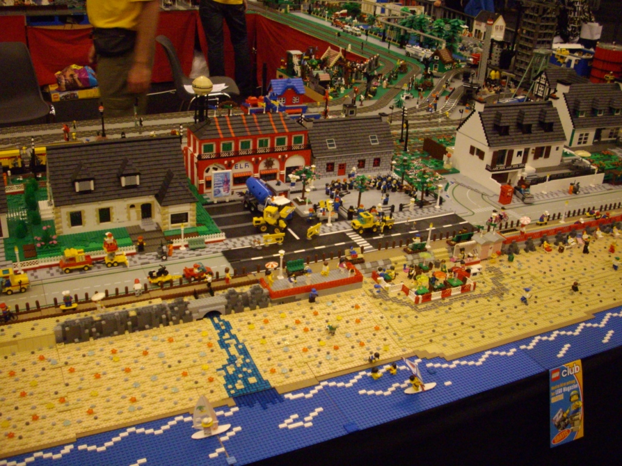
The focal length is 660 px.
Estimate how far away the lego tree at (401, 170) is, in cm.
229.6
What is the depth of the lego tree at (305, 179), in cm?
214.3
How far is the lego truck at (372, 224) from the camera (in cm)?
198.8
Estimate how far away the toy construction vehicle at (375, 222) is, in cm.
198.8
